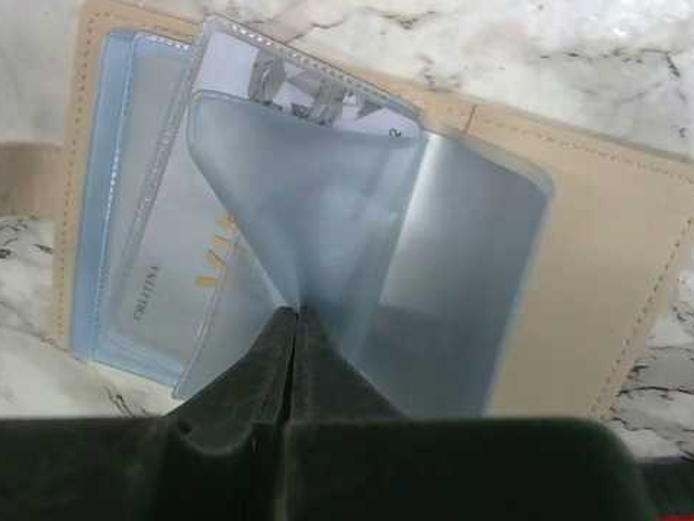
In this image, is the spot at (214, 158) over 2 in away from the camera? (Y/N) Y
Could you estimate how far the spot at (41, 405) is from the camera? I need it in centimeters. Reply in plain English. The spot at (41, 405) is at a depth of 19.0 cm.
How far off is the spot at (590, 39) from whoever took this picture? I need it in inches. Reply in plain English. In this image, the depth of the spot at (590, 39) is roughly 5.0 in.
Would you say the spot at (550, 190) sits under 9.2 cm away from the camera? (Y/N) N
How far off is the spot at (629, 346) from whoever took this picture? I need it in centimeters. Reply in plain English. The spot at (629, 346) appears at a camera distance of 15.1 cm.
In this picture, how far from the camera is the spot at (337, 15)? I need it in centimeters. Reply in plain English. The distance from the camera to the spot at (337, 15) is 13.4 cm.
